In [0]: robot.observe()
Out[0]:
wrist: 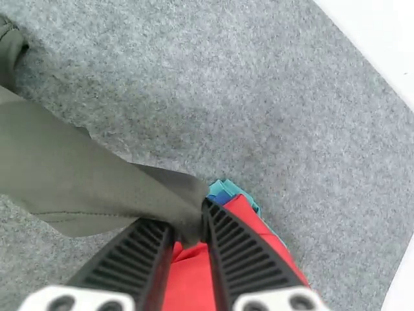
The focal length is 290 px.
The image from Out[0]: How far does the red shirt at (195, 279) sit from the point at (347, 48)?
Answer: 13.5 inches
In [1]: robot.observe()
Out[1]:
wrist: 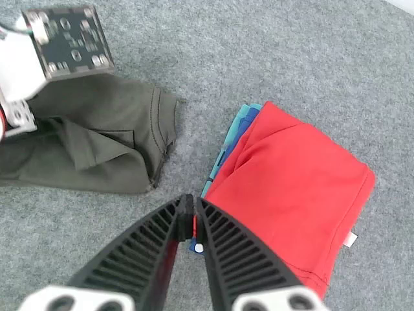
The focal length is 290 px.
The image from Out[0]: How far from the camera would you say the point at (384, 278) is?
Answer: 17.5 inches
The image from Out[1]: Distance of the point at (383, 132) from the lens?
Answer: 17.1 inches
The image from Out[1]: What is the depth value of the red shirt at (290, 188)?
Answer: 11.7 inches
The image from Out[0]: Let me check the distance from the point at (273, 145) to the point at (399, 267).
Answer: 12.2 inches
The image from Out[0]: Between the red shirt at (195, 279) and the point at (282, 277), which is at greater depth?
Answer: The red shirt at (195, 279)
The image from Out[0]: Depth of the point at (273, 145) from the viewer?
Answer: 13.9 inches
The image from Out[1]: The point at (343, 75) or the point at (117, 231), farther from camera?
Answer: The point at (343, 75)
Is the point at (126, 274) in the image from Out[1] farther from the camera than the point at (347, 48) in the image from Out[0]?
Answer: No
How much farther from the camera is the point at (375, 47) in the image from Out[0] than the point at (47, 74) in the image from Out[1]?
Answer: 9.5 inches
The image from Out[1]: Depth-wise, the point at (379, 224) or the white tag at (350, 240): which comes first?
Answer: The white tag at (350, 240)
